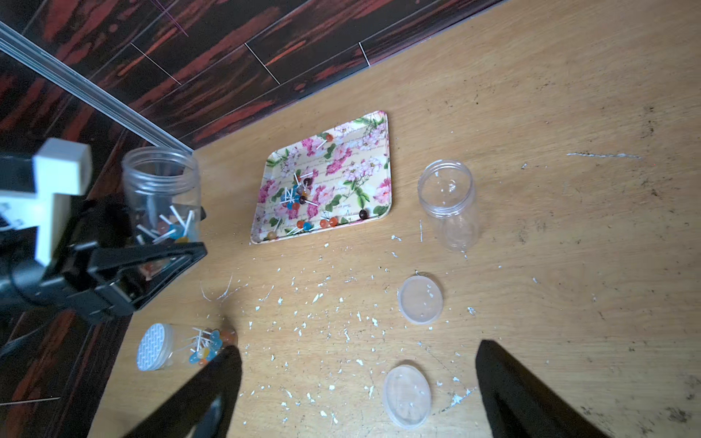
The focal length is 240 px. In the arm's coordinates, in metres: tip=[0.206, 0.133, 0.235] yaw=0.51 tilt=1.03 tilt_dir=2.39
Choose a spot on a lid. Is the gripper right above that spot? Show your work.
Lid: pixel (407, 393)
Spot straight below the gripper: (447, 358)
Offset right in the picture ≈ -0.049 m
Offset up in the picture ≈ -0.033 m
Picture right, in the arm's axes = (cos(yaw), sin(yaw)) = (cos(0.51), sin(0.51)) = (0.873, 0.488)
Picture up, in the arm's axes = (-sin(yaw), cos(yaw)) = (-0.488, 0.873)
Move = offset right × picture right + offset up × picture up = -0.049 × (0.873, 0.488) + (-0.033) × (-0.488, 0.873) = (-0.027, -0.053) m
Goal = tip + move = (0.206, 0.133) + (-0.027, -0.053) = (0.179, 0.080) m
Length of the move = √((-0.027)² + (-0.053)²) = 0.059 m
Lined up (within 0.02 m)? 0.059 ≥ 0.02, so no
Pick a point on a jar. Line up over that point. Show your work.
Jar: pixel (446, 184)
Spot straight below the gripper: (447, 358)
Offset right in the picture ≈ 0.038 m
Offset up in the picture ≈ 0.139 m
Picture right, in the arm's axes = (cos(yaw), sin(yaw)) = (cos(0.51), sin(0.51)) = (0.873, 0.488)
Picture up, in the arm's axes = (-sin(yaw), cos(yaw)) = (-0.488, 0.873)
Move = offset right × picture right + offset up × picture up = 0.038 × (0.873, 0.488) + 0.139 × (-0.488, 0.873) = (-0.035, 0.140) m
Goal = tip + move = (0.206, 0.133) + (-0.035, 0.140) = (0.171, 0.273) m
Length of the move = √((-0.035)² + 0.140²) = 0.144 m
Lined up to begin with (within 0.02 m)? 0.144 ≥ 0.02, so no
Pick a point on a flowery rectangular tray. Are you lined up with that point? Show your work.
Flowery rectangular tray: pixel (344, 157)
Spot straight below the gripper: (447, 358)
Offset right in the picture ≈ -0.135 m
Offset up in the picture ≈ 0.315 m
Picture right, in the arm's axes = (cos(yaw), sin(yaw)) = (cos(0.51), sin(0.51)) = (0.873, 0.488)
Picture up, in the arm's axes = (-sin(yaw), cos(yaw)) = (-0.488, 0.873)
Move = offset right × picture right + offset up × picture up = -0.135 × (0.873, 0.488) + 0.315 × (-0.488, 0.873) = (-0.272, 0.209) m
Goal = tip + move = (0.206, 0.133) + (-0.272, 0.209) = (-0.066, 0.342) m
Length of the move = √((-0.272)² + 0.209²) = 0.343 m
Lined up (within 0.02 m)? 0.343 ≥ 0.02, so no
